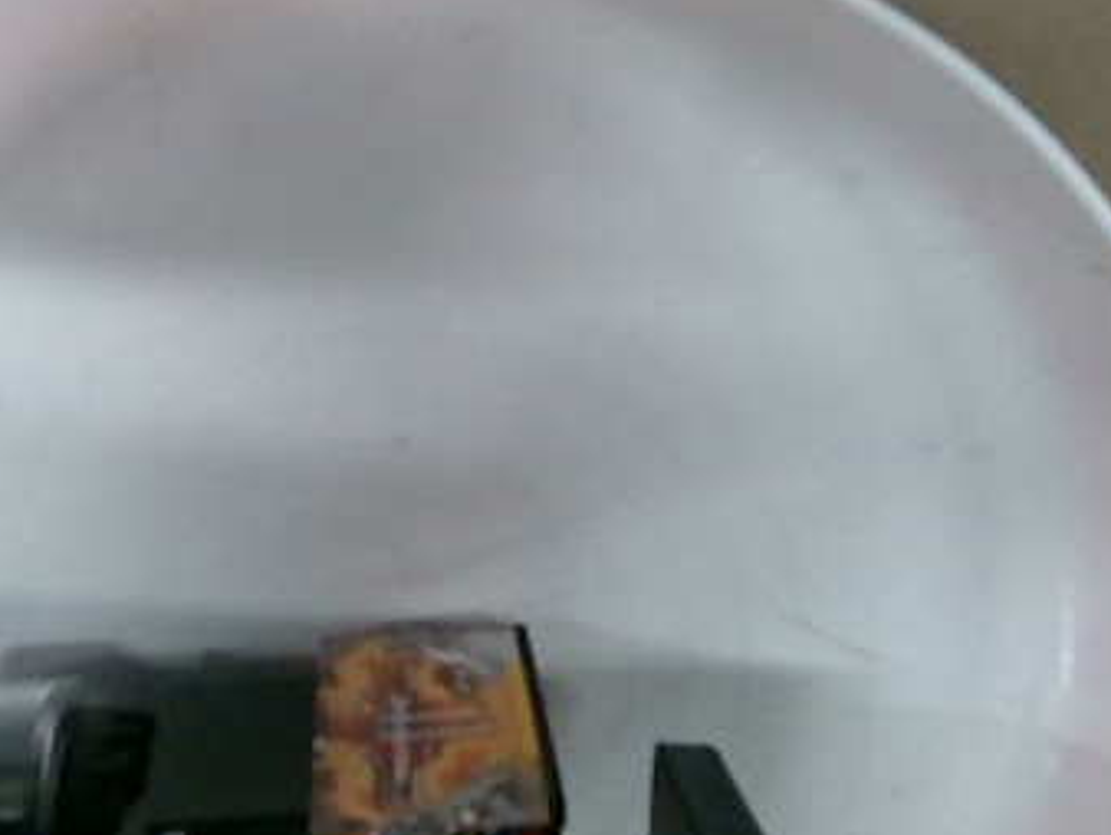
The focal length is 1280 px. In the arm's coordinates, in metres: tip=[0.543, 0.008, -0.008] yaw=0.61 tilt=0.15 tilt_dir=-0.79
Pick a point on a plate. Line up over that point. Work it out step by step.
Plate: at (287, 258)
Where the gripper would land: (289, 774)
Error right in the picture ≈ 0.003 m
Error up in the picture ≈ 0.070 m
Picture right, in the arm's axes = (cos(yaw), sin(yaw)) = (cos(0.61), sin(0.61)) = (0.820, 0.573)
Picture up, in the arm's axes = (-sin(yaw), cos(yaw)) = (-0.573, 0.820)
Move = error right × picture right + error up × picture up = 0.003 × (0.820, 0.573) + 0.070 × (-0.573, 0.820) = (-0.038, 0.059) m
Target = tip + move = (0.543, 0.008) + (-0.038, 0.059) = (0.505, 0.067) m
Distance to move = √((-0.038)² + 0.059²) = 0.070 m
Lined up before moving (within 0.02 m)? 0.070 ≥ 0.02, so no
